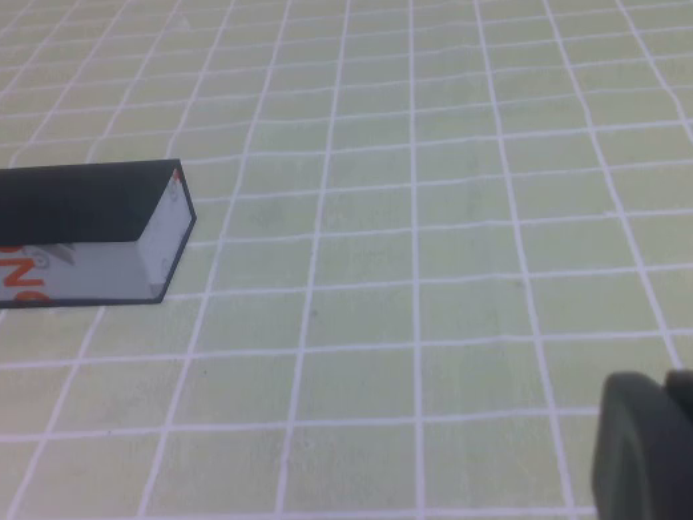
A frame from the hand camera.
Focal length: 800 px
What's the z-distance of the surface at (552, 446) from the camera?
28.2 centimeters
How much distance lies between the surface at (309, 325) and the surface at (379, 423), point to point?
6.4 centimeters
farther from camera: the surface at (379, 423) than the surface at (632, 65)? Write 1 for yes and 0 for no.
0
Measure the surface at (632, 65) to the surface at (627, 252), straight line.
18.0 centimeters
Estimate the distance from the camera to the surface at (627, 252).
35.5 centimeters
